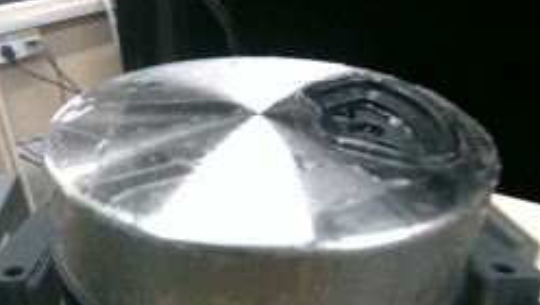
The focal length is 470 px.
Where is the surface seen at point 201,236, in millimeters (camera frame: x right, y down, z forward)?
(-7, 9, 50)

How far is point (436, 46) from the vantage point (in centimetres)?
97.3

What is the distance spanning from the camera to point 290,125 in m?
0.072

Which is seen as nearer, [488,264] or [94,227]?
[94,227]

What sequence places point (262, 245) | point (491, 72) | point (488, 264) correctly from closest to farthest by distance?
1. point (262, 245)
2. point (488, 264)
3. point (491, 72)

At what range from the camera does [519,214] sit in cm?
52.9

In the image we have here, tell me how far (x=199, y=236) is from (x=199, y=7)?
1450 mm

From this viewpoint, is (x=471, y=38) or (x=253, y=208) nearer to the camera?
(x=253, y=208)

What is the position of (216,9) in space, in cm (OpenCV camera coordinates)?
(-16.2, -41.9, 141.4)

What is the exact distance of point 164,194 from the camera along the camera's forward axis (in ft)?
0.183

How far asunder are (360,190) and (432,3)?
0.991m

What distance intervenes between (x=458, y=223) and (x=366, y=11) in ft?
3.560

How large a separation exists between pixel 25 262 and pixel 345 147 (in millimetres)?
53

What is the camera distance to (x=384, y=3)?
1.048 metres

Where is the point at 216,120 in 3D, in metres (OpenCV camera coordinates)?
(-0.008, -0.005, 0.072)

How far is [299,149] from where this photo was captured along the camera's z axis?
67 millimetres

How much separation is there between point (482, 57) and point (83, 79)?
1555 mm

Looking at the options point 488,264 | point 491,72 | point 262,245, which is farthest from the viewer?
point 491,72

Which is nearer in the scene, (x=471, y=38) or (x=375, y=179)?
(x=375, y=179)

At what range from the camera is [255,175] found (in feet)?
0.199

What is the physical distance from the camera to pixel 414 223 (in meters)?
0.056

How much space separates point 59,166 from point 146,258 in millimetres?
19

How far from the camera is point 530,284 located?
7.7cm
